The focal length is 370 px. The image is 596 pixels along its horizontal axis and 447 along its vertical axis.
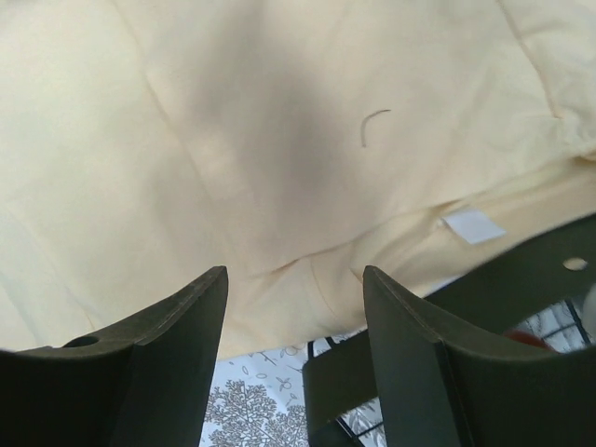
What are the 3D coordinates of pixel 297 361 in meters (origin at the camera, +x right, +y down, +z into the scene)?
(-0.001, 0.093, 0.254)

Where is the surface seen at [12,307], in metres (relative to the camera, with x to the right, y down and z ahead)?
(-0.183, 0.051, 0.232)

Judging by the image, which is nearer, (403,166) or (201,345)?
(201,345)

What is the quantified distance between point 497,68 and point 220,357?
9.52 inches

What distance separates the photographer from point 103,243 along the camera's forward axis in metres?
0.220

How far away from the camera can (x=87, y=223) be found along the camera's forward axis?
216 millimetres

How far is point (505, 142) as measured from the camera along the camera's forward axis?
8.15 inches

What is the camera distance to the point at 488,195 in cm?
21.7

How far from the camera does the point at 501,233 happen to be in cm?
22.2

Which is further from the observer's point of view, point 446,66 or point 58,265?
point 58,265

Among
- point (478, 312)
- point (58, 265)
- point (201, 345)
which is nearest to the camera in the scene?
point (201, 345)

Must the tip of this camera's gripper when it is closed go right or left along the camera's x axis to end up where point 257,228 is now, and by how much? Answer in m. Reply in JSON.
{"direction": "left", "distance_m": 0.023}

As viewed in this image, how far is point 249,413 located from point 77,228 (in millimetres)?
174

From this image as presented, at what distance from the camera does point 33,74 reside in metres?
0.188

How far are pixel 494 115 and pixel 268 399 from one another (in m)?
0.237

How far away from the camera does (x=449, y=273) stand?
21.6 cm

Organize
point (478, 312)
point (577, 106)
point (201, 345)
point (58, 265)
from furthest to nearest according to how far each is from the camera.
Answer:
1. point (58, 265)
2. point (577, 106)
3. point (478, 312)
4. point (201, 345)

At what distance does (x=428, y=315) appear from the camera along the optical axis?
0.304 ft

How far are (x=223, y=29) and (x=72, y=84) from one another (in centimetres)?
8.5

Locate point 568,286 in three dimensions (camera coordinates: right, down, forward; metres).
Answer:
(0.121, 0.026, 0.162)

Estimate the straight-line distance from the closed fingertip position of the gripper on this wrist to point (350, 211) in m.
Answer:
0.081

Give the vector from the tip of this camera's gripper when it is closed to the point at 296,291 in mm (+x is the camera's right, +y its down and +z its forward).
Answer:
(0, 22, 85)

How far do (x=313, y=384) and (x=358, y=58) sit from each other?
0.179m

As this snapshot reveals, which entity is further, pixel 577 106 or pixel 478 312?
pixel 577 106

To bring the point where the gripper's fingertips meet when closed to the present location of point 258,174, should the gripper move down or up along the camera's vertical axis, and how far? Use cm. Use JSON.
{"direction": "up", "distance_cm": 4.9}

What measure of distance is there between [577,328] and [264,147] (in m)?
0.218

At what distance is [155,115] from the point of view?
0.198 m
